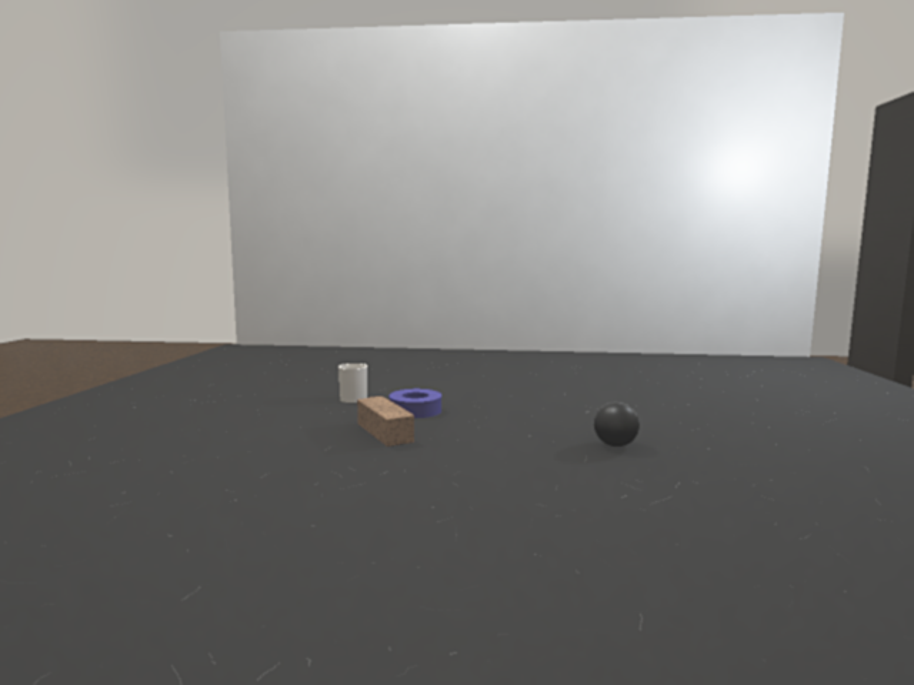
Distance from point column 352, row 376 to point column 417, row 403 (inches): 4.3
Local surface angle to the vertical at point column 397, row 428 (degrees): 0
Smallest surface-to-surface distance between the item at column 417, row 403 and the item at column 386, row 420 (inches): 0.9
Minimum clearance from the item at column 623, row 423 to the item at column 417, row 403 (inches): 7.2
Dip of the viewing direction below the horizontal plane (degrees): 9
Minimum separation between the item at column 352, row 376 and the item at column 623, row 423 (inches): 11.6
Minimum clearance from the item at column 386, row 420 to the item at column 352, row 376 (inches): 3.5
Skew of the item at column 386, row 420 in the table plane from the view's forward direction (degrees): 28
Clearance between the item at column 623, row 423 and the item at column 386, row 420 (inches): 6.8
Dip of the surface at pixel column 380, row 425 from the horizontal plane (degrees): 89
